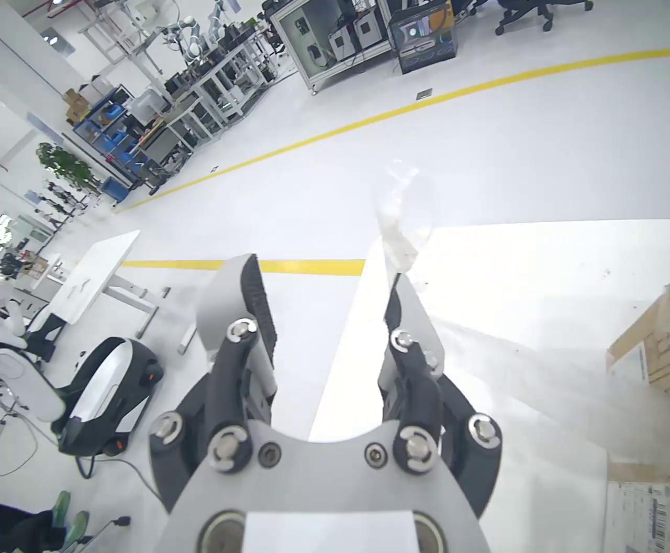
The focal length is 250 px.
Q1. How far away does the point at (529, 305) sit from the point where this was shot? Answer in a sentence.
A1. Along the camera's viewing axis, the point at (529, 305) is 33.8 centimeters out.

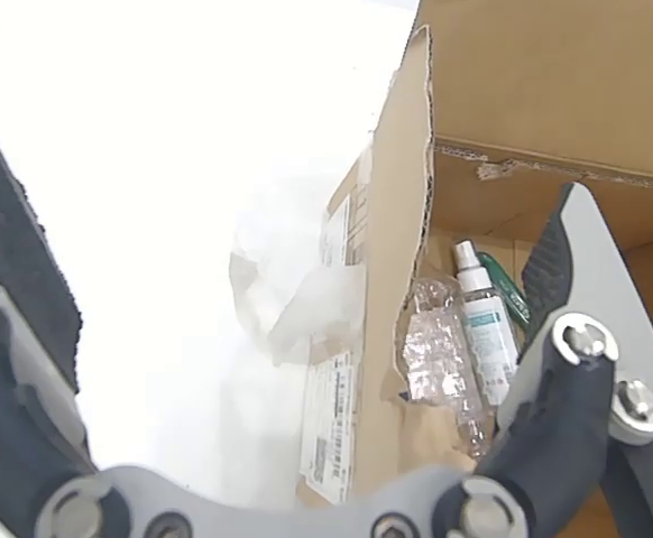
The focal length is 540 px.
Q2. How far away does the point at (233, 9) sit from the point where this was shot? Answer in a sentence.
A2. Along the camera's viewing axis, the point at (233, 9) is 51.0 centimeters out.

